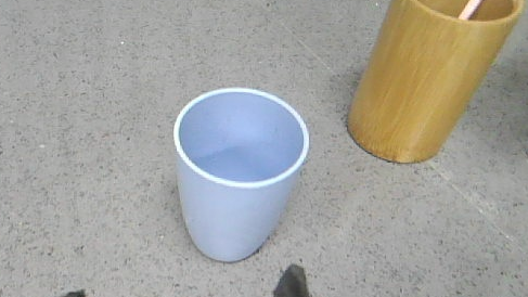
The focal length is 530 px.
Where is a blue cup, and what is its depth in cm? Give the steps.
Position in the image: (241, 138)
Edge pixels: (237, 88), (251, 254)
Size in pixels = √((251 − 237)² + (254 − 88)²) = 167 px
Real size ≈ 11.1 cm
Depth = focal length × real size ÷ size in pixels = 530 × 11.1 ÷ 167 = 35.2 cm
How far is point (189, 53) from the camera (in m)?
0.52
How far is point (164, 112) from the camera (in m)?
0.47
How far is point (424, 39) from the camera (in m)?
0.35
